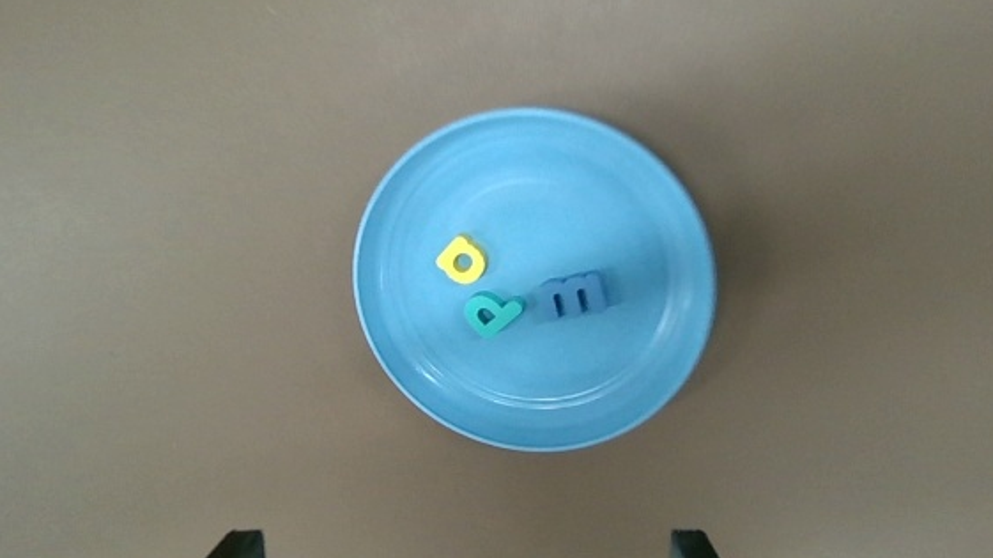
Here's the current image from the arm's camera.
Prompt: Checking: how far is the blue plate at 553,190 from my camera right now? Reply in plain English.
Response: Maybe 378 mm.

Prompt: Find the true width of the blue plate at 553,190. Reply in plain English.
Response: About 199 mm across.

